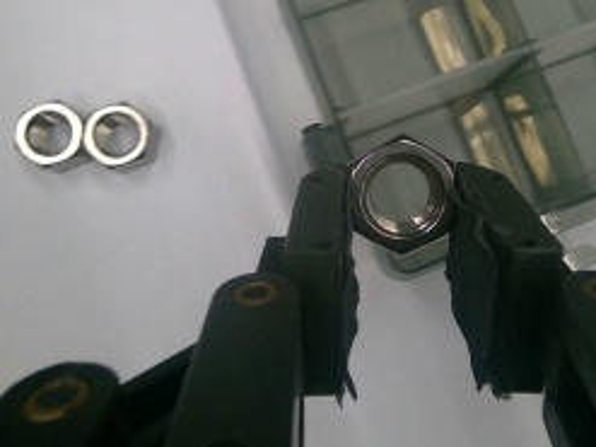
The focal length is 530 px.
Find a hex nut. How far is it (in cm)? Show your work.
Position in the image: (401, 235)
Opposite edges: (400, 136), (400, 252)
Size in the image = 252 - 136 = 116 px
True size: about 2.4 cm
Distance = focal length * true size / size in the image = 530 * 2.4 / 116 = 11.0 cm
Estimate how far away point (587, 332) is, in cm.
6.3
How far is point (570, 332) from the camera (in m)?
0.067
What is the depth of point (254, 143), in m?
0.187
